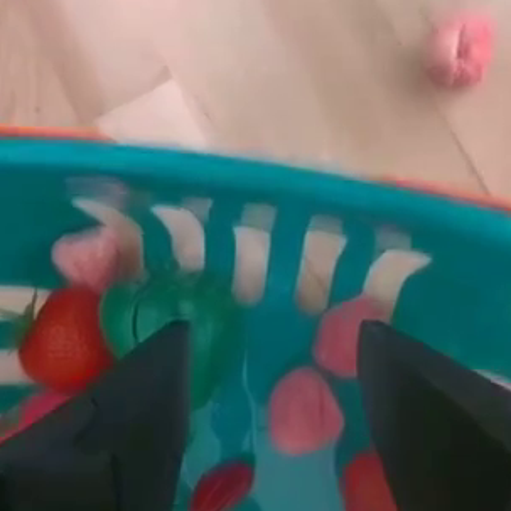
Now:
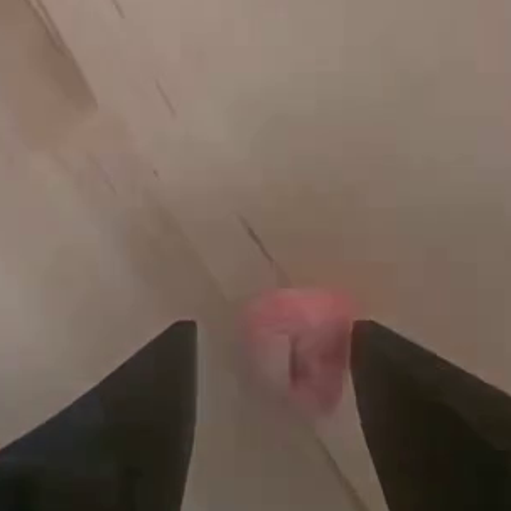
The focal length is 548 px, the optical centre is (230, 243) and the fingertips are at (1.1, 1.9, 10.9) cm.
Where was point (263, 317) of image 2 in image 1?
[445, 24]
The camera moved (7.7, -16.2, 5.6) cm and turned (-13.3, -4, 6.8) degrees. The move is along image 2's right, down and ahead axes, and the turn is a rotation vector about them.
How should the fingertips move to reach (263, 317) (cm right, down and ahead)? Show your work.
In image 1: (445, 24)
Lens distortion: small
Corrected for the turn = (445, 24) rotated by (13.3, 4, -6.8) degrees = (484, -185)
Shift in y = -185 - 317 = -502 px
Pixels from centre = -185 - 243 = -428 px
Depth = (focal length × move down - pixels from centre × move ahead) / shift = (548 × (-16.2) - (-428) × 5.6) / (-502) = (-8877.6 - (-2396.8)) / (-502) = -6480.8 / (-502) = 12.9 cm
Right of the camera = (x - centre x) × depth / focal length = (263 - 230) × 12.9 / 548 = 0.8 cm
Down from the camera = (y - centre y) × depth / focal length = (317 - 243) × 12.9 / 548 = 1.7 cm
Offset = (right, down, depth) - fingertips = (0.8, 1.7, 12.9) - (1.1, 1.9, 10.9) = (-0.3, -0.2, 2.0) cm
Between the fingers? no
